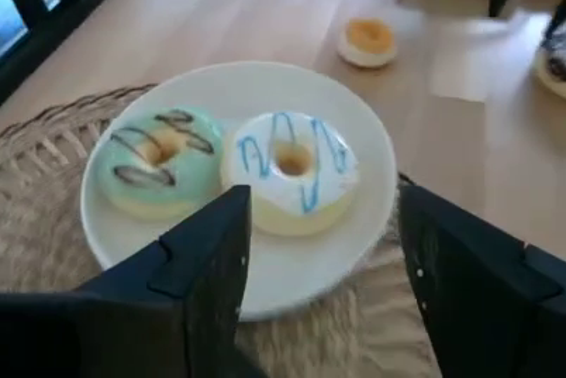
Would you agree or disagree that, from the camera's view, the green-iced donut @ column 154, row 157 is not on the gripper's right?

agree

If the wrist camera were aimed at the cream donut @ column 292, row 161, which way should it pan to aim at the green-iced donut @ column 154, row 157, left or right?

left

